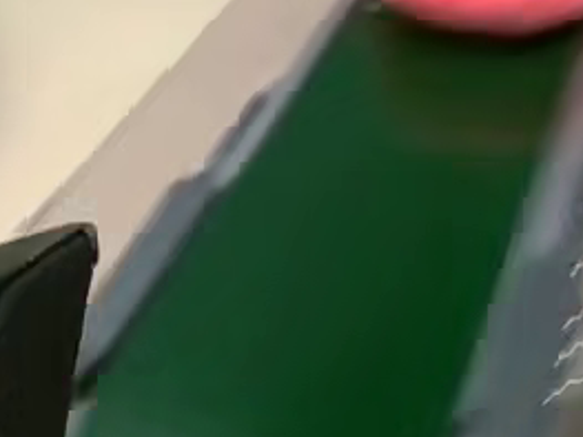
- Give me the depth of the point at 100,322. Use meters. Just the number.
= 0.213
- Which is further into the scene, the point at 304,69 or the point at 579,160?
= point at 304,69
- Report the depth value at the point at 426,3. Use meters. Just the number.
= 0.267
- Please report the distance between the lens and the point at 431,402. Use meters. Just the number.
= 0.181
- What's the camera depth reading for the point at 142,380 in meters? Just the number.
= 0.199
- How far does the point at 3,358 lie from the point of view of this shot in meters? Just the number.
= 0.073
